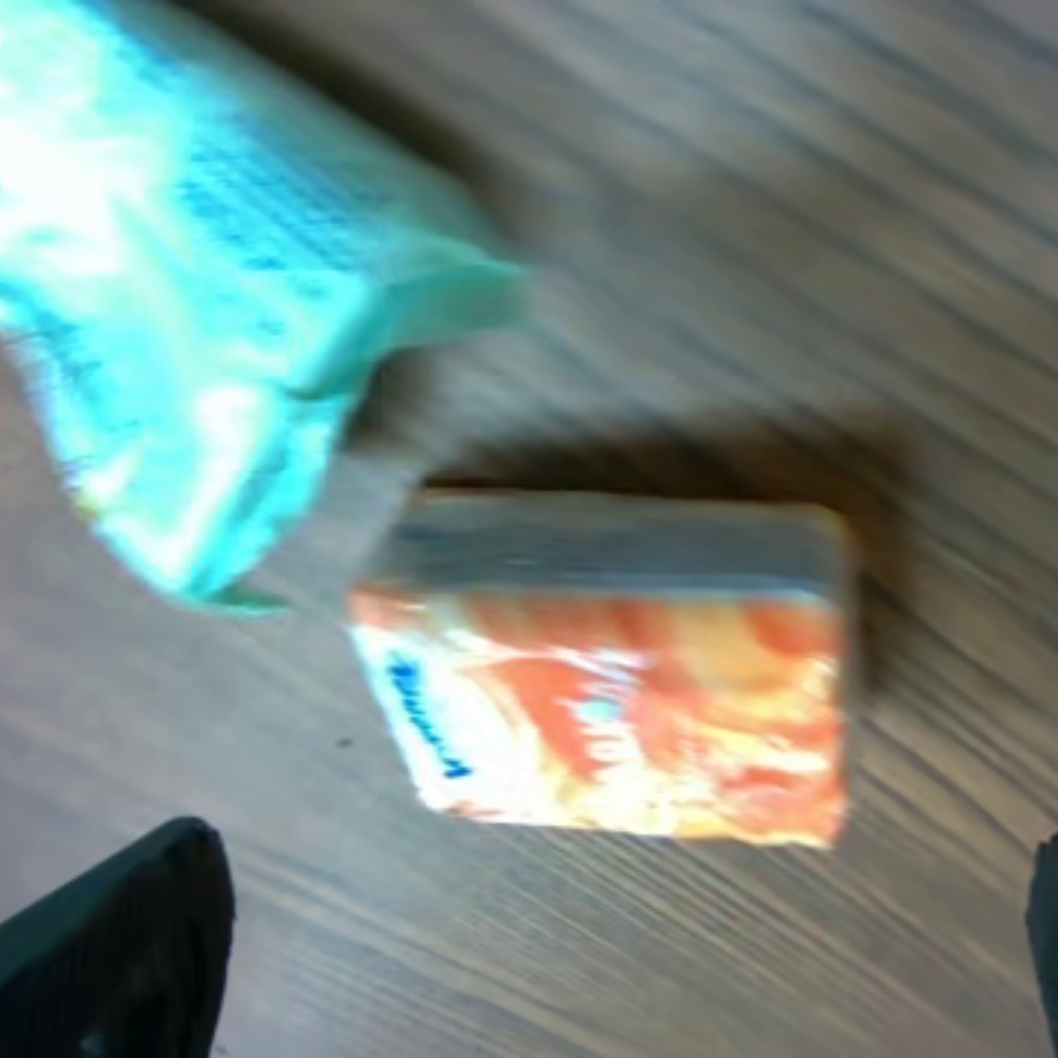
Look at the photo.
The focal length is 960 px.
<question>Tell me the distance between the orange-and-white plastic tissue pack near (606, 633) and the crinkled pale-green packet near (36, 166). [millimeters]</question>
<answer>94mm</answer>
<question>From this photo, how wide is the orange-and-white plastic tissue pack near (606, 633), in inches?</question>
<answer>2.9in</answer>
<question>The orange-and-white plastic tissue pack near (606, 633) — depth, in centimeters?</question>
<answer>13.6cm</answer>
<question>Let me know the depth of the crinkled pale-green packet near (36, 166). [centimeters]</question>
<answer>11.8cm</answer>
